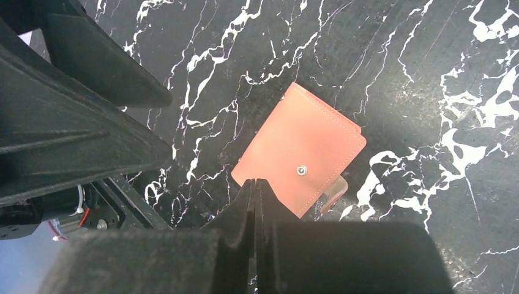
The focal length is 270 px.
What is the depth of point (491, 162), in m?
0.18
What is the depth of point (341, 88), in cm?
22.0
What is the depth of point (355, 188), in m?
0.22
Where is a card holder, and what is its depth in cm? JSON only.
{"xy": [307, 143], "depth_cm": 22.0}
